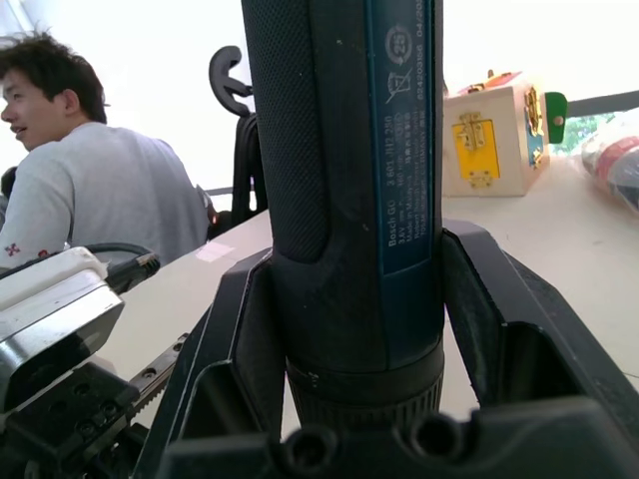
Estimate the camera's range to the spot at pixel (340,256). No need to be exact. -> 7 centimeters
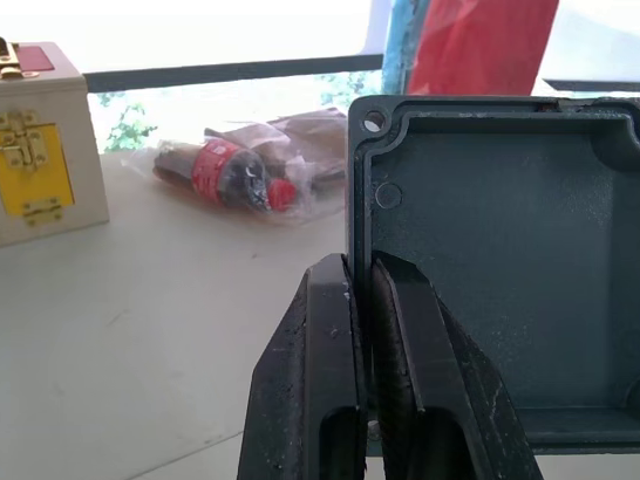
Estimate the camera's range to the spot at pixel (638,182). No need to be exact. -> 11 centimeters
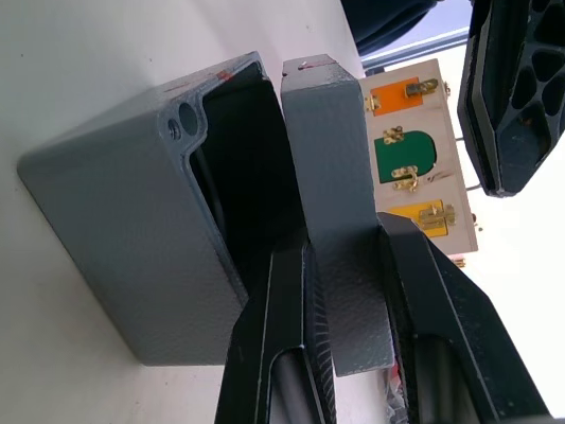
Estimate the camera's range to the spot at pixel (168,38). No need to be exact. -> 16 centimeters
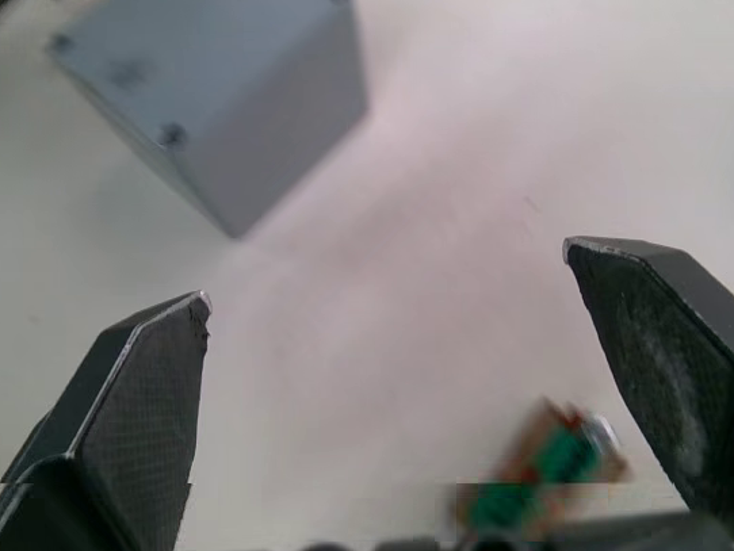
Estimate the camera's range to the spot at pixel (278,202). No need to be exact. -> 19 centimeters
